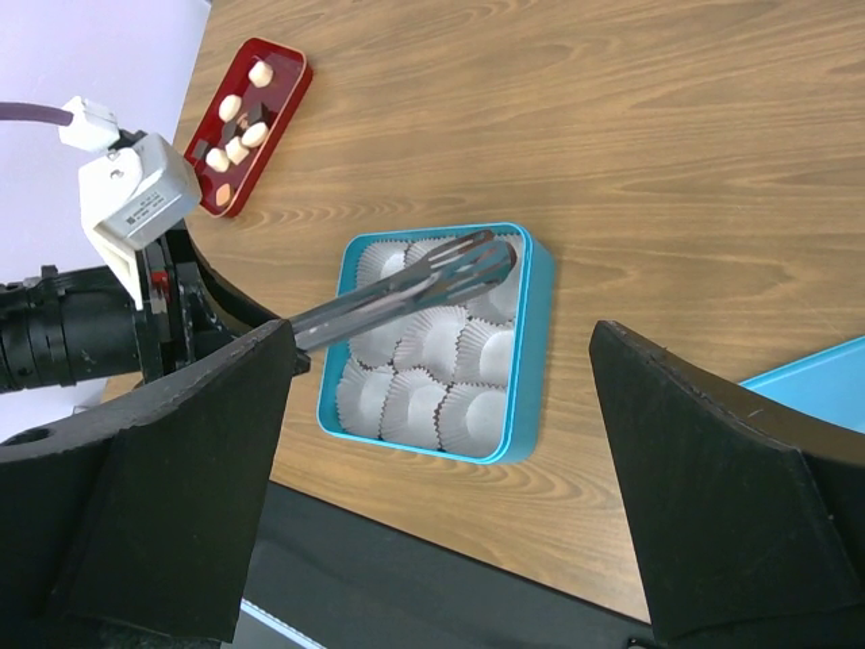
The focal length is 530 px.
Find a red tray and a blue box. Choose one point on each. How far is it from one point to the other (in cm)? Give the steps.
Red tray: pixel (280, 95), depth ≈ 70.0 cm
Blue box: pixel (535, 280), depth ≈ 41.1 cm
Difference across the image ≈ 39.6 cm
Depth difference = 70.0 - 41.1 = 28.9 cm
Straight-line distance = √(difference across the image² + depth difference²) = √(39.6² + 28.9²) = 49.0 cm
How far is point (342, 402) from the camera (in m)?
0.496
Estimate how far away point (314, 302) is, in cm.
58.3
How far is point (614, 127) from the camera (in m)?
0.443
